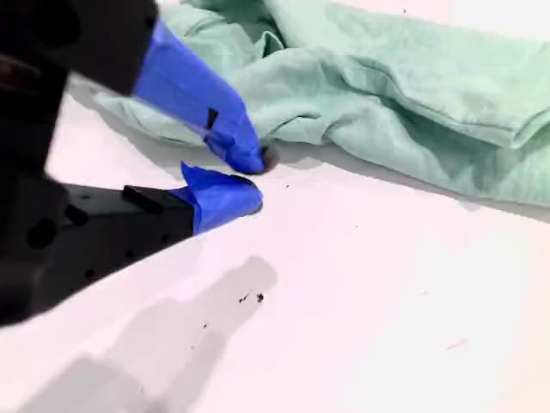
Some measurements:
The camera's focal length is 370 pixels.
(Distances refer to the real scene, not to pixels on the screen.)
Prompt: I'd like to know the distance between point (x=307, y=317) and point (x=466, y=360).
Response: About 64 millimetres.

Prompt: From the camera's point of view, is point (x=357, y=388) more than 84 millimetres away?
Response: Yes.

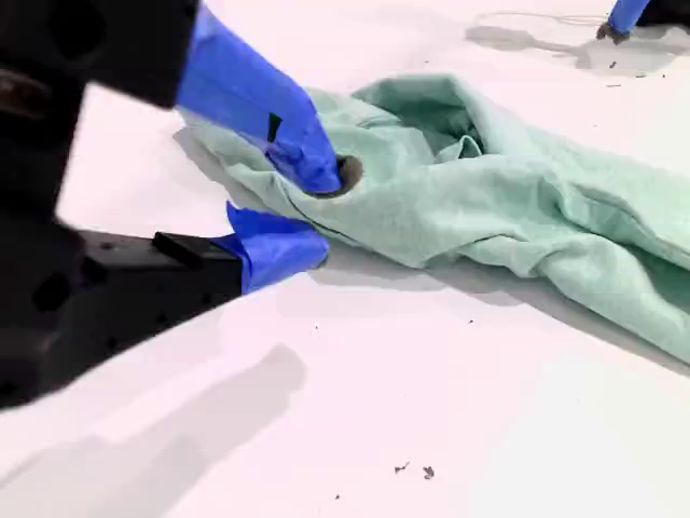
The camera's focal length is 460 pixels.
Prompt: I'd like to know the distance between point (x=245, y=201) and point (x=429, y=272).
Response: About 89 millimetres.

Prompt: From the camera's point of view, is point (x=242, y=195) more than 100 millimetres away?
Response: Yes.

